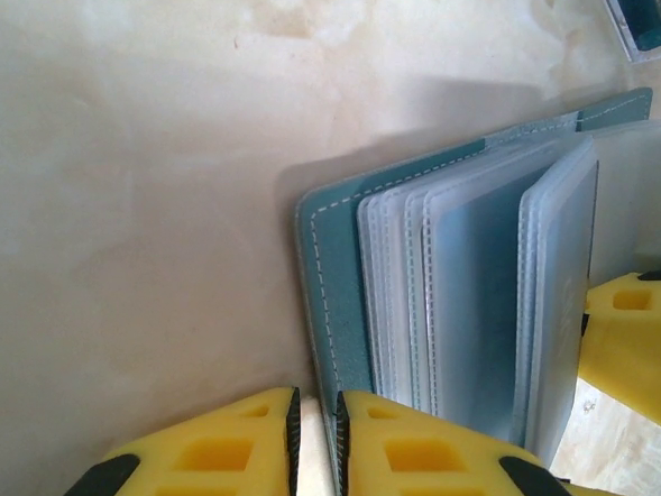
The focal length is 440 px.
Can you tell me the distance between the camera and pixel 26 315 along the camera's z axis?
61 mm

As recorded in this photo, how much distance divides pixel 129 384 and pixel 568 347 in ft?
0.346

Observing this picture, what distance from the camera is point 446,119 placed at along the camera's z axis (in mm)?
108

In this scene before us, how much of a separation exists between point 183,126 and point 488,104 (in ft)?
0.271

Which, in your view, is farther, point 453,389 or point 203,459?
point 453,389

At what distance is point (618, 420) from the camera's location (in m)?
0.251

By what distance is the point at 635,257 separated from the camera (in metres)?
0.150

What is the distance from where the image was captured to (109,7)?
0.060 meters

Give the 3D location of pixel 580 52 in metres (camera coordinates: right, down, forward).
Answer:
(0.079, -0.062, 0.141)

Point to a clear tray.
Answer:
[643, 10]

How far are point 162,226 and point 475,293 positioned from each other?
66mm

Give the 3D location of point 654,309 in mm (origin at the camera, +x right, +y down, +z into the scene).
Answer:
(94, 18, 130)

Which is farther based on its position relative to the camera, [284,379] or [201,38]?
[284,379]

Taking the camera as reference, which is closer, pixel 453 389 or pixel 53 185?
pixel 53 185

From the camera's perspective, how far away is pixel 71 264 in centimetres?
6.4

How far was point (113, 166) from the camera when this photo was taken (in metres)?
0.065

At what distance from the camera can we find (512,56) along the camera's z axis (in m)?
0.119
